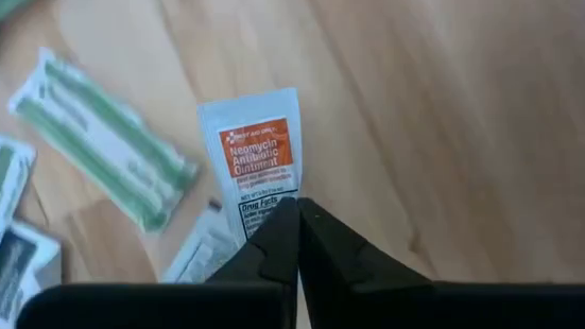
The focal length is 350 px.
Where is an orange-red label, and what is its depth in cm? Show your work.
Location: (256, 143)
Edges: (225, 155), (289, 140)
Size in the image = √((289 - 225)² + (155 - 140)²) = 66 px
Real size ≈ 2.3 cm
Depth = focal length × real size / size in the image = 350 × 2.3 / 66 = 12.2 cm
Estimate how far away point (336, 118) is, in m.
0.123
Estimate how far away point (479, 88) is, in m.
0.112
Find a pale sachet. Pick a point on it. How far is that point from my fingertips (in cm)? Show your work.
Where the fingertips would meet: at (298, 216), depth ≈ 11.0 cm
Pale sachet: at (88, 125), depth ≈ 13.9 cm
Forward = object depth - fingertip depth = 13.9 - 11.0 = 2.9 cm
Right of the fingertips ≈ -8.2 cm
Down from the fingertips ≈ -3.1 cm
Straight-line distance = √(forward² + right² + down²) = √(2.9² + (-8.2)² + (-3.1)²) = 9.2 cm
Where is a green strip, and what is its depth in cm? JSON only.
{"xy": [53, 130], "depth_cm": 14.2}
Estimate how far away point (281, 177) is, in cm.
12.0
